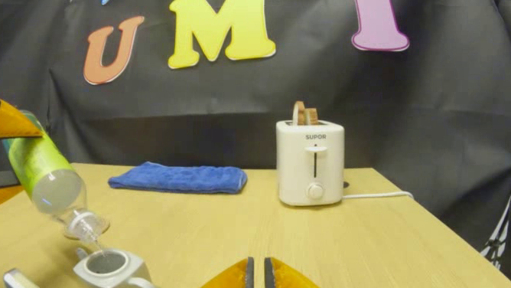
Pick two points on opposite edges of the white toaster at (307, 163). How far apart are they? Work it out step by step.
True size ≈ 12.5 cm
Edges: (276, 163), (343, 163)
Size in the image = 343 − 276 = 67 px
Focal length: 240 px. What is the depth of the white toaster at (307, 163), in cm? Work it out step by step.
Distance = focal length × true size / size in the image = 240 × 12.5 / 67 = 44.8 cm
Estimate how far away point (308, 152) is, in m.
0.42
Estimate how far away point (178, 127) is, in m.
0.72
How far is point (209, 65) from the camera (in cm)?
67.0
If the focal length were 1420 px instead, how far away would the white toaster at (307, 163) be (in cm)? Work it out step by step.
Distance = focal length × true size / size in the image = 1420 × 12.5 / 67 = 264.9 cm
